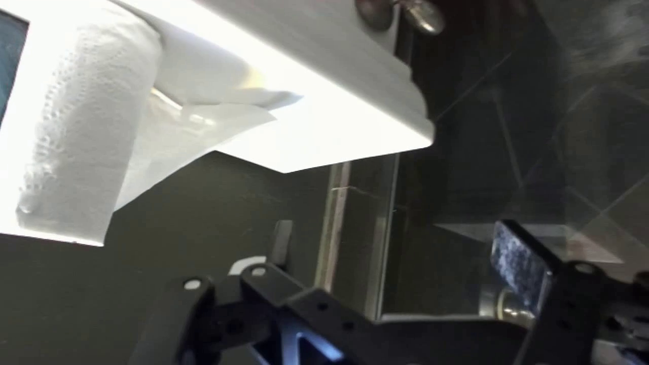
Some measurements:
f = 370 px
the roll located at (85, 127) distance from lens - 190 millimeters.
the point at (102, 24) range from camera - 195 millimeters.
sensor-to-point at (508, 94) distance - 599 millimeters.
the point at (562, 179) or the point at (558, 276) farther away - The point at (562, 179).
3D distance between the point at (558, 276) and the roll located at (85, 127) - 216 millimeters.
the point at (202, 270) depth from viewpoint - 403 millimeters.
